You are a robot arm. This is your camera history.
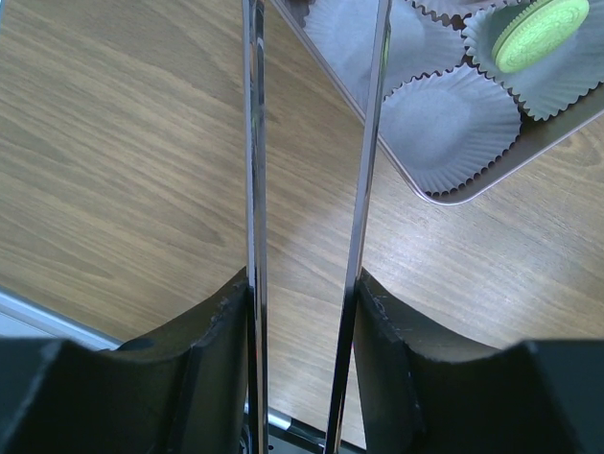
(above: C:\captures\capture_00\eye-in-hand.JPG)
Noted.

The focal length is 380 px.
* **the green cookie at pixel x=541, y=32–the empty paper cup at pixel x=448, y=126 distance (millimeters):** 61
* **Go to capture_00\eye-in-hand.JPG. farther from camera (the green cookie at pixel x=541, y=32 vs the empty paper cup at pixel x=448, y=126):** empty paper cup
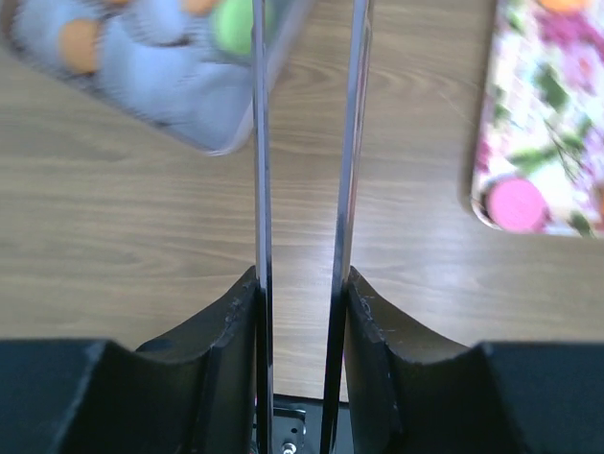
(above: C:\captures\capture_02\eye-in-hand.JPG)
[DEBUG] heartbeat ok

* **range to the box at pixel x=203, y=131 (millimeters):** 308
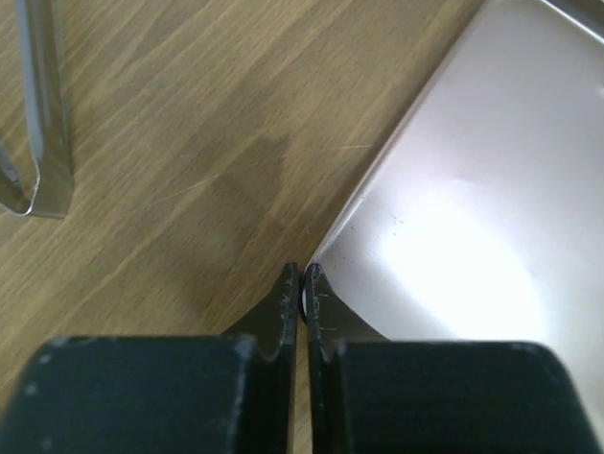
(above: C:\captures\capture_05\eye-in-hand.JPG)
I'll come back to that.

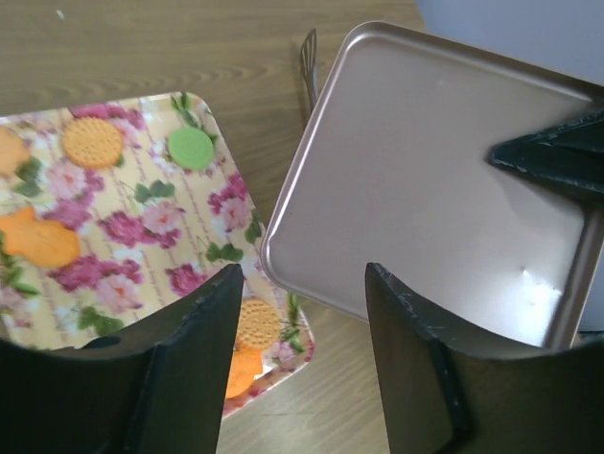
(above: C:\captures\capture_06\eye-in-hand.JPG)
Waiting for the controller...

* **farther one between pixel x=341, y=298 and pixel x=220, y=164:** pixel x=220, y=164
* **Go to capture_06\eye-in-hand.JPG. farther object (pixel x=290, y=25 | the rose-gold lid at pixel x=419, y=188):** pixel x=290, y=25
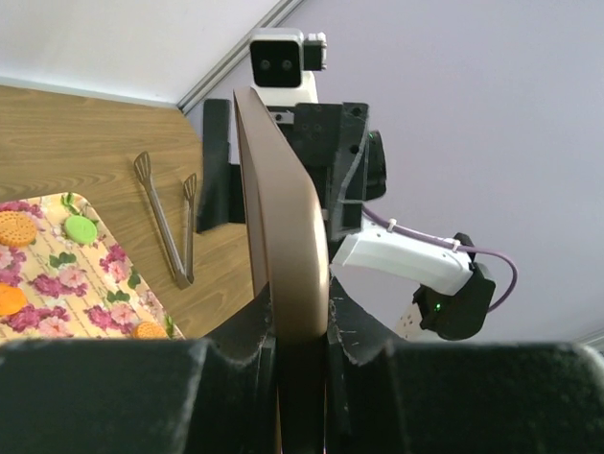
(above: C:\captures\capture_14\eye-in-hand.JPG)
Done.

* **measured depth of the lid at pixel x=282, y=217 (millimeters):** 84
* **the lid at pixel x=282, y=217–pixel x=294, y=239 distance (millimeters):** 6
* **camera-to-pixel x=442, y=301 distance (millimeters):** 498
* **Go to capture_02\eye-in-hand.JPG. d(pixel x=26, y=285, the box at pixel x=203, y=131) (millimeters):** 232
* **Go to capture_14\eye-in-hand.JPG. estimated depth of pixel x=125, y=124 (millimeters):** 760
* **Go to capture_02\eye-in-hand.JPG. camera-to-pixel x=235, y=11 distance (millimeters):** 266
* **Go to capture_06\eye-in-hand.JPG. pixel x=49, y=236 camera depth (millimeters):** 289
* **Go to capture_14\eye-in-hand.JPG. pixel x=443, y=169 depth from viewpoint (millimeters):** 867
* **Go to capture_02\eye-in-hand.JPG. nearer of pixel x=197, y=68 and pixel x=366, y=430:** pixel x=366, y=430
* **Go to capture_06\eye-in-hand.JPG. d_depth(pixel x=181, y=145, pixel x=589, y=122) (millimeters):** 142
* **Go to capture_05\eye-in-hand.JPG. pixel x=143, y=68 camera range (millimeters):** 158
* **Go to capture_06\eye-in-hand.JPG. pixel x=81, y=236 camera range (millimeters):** 311
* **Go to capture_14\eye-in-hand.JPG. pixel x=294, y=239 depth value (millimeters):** 83
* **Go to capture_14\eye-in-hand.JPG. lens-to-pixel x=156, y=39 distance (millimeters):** 737
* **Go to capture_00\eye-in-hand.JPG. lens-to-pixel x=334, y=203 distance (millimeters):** 251
